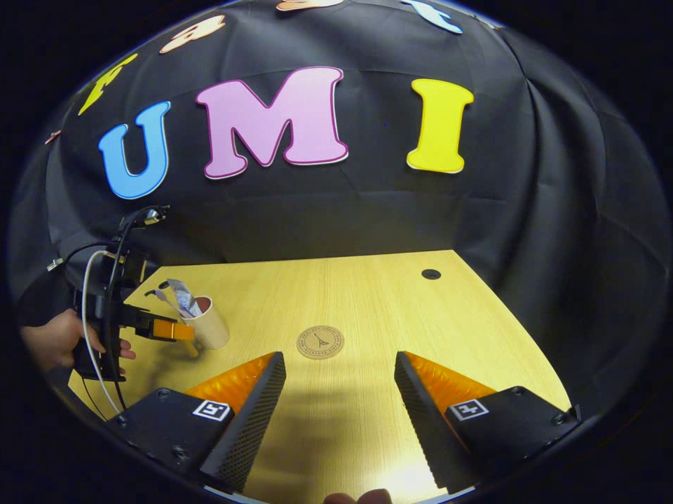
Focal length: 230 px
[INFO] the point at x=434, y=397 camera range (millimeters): 79
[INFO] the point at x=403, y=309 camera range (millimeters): 438
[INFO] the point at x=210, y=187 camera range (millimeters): 514
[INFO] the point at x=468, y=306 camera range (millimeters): 411
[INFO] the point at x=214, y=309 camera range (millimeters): 364
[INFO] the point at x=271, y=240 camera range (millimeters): 641
